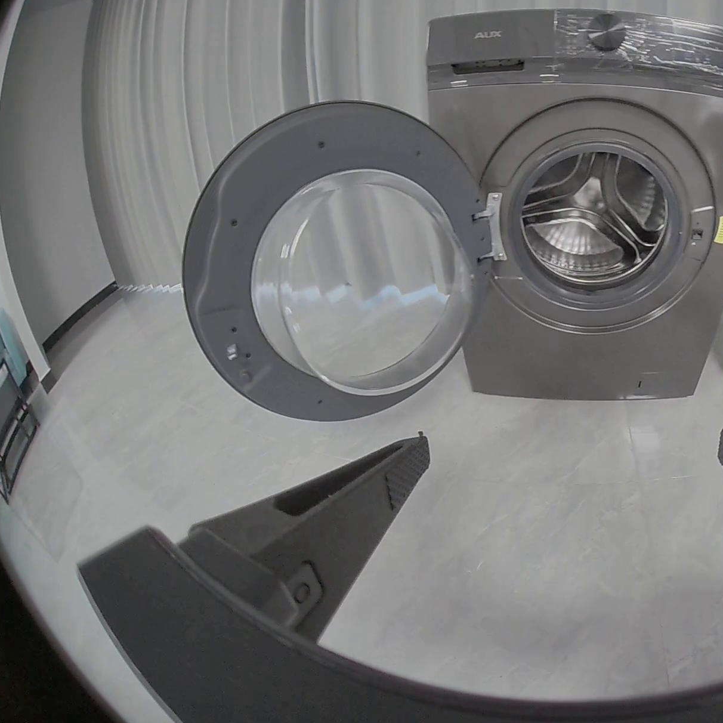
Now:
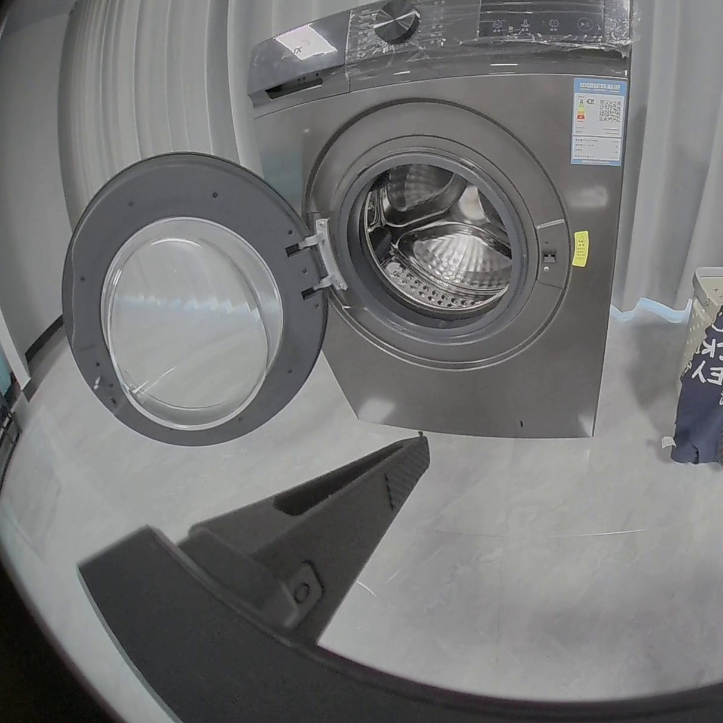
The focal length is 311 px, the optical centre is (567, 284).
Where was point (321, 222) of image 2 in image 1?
[494, 196]
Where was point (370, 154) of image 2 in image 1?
[561, 139]
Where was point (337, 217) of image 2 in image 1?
[513, 192]
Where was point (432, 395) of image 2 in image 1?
[565, 360]
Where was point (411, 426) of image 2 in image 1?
[528, 395]
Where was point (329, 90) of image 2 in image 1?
[529, 77]
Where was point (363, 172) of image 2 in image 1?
[554, 154]
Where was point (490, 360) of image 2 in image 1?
[630, 324]
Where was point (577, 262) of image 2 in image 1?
[718, 239]
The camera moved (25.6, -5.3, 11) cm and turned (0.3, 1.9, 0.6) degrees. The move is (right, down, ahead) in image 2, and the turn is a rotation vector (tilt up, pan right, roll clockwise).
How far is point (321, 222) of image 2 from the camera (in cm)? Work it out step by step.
In image 1: (494, 196)
Lens distortion: too large to triangulate
Depth by eye: about 42.6 cm
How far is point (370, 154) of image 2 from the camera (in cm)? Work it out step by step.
In image 1: (561, 139)
Lens distortion: too large to triangulate
Depth by eye: about 38.4 cm
